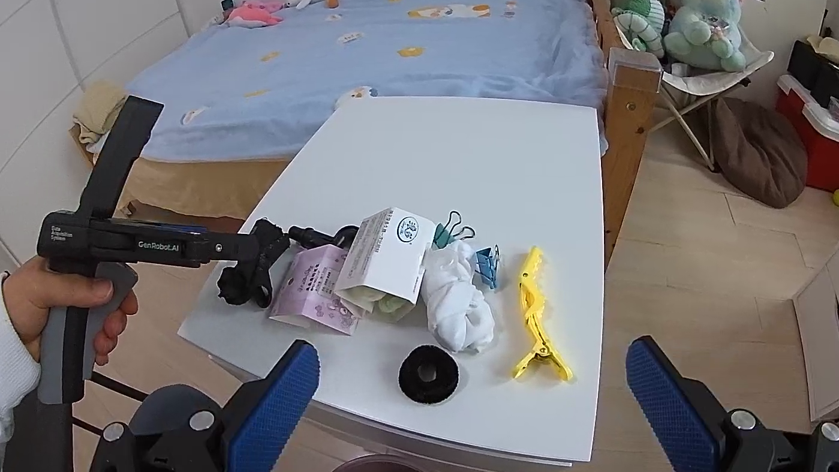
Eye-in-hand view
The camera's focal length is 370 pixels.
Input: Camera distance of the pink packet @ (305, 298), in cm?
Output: I'd say 24.3 centimetres.
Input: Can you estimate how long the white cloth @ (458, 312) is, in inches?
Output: My estimate is 2.7 inches.
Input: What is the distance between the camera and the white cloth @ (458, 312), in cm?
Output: It's roughly 21.8 centimetres from the lens.
